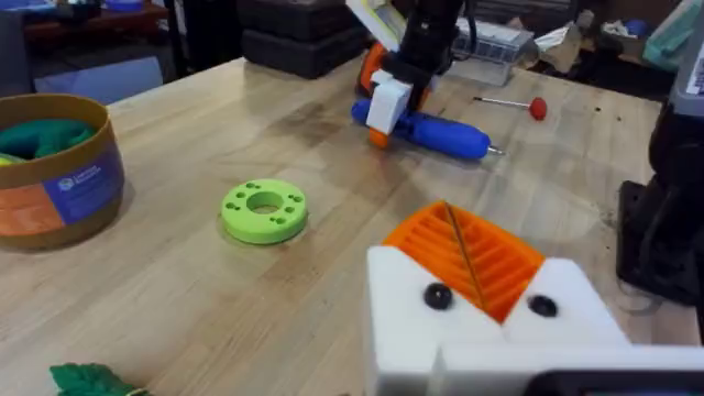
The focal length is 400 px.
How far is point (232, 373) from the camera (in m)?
0.292
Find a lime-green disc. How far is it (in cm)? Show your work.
Location: (262, 209)
Edges: (221, 211), (306, 211)
Span in pixels = 306 - 221 = 85 px
Real span: about 8.5 cm
Depth = focal length * real span / span in pixels = 400 * 8.5 / 85 = 40.0 cm
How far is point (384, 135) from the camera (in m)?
0.531
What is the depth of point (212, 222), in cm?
41.8
